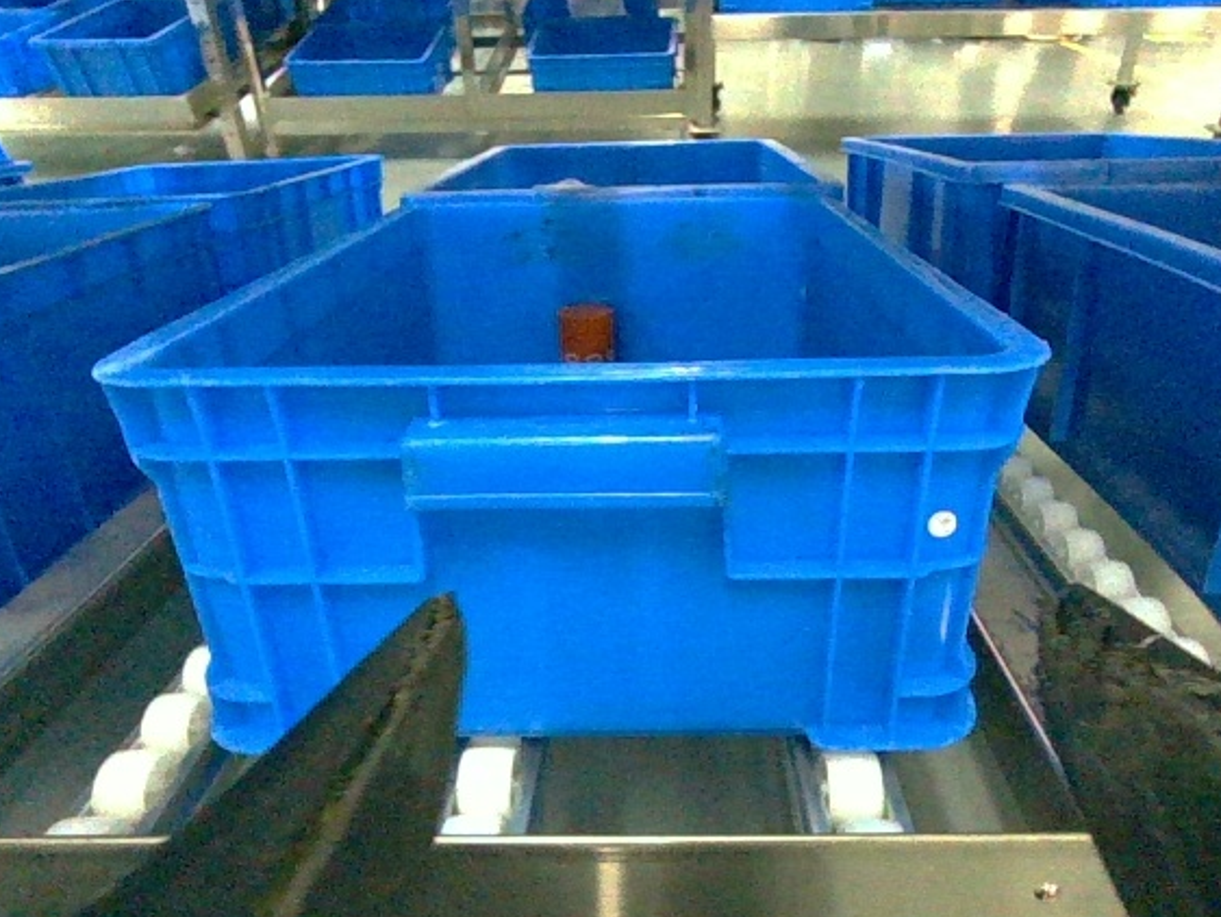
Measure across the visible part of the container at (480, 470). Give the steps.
Physical span: about 28.9 cm
Edges: (149, 472), (1001, 467)
Apparent span = sqrt((1001 - 149)^2 + (472 - 467)^2) = 852 px
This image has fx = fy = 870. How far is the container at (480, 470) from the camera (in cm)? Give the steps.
Distance from the camera = focal length * physical span / apparent span = 870 * 28.9 / 852 = 29.5 cm
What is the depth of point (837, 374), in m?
0.272
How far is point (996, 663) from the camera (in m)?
0.372
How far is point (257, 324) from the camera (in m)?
0.390
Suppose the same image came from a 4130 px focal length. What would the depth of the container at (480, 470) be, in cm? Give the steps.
Distance from the camera = focal length * physical span / apparent span = 4130 * 28.9 / 852 = 140.1 cm
